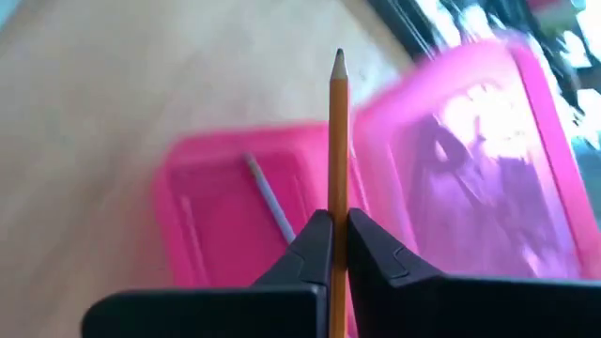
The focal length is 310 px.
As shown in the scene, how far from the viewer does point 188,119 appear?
197mm

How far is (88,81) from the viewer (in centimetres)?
16.5

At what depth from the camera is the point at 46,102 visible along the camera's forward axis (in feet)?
0.494

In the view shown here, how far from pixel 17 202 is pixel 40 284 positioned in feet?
0.125

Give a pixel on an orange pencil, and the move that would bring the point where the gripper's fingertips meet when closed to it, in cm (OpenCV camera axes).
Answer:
[339,141], offset (0.0, -2.8, -1.1)

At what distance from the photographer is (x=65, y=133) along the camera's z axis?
0.500ft

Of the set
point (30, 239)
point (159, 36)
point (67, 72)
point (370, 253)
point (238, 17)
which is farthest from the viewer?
point (238, 17)

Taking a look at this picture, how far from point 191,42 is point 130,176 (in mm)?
103

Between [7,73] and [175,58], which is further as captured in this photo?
[175,58]

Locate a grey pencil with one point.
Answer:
[270, 203]

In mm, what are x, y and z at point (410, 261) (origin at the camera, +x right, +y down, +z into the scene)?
(23, 20, 67)

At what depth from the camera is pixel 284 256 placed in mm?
70

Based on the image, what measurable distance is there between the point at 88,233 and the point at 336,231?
5.15 inches

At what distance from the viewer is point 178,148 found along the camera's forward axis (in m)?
0.188

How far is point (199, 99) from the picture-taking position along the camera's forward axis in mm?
206

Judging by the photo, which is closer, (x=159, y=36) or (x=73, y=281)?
(x=73, y=281)

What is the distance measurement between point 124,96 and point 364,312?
0.175 metres

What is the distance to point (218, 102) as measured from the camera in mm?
214

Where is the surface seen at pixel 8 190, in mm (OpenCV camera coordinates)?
(-132, 9, 135)
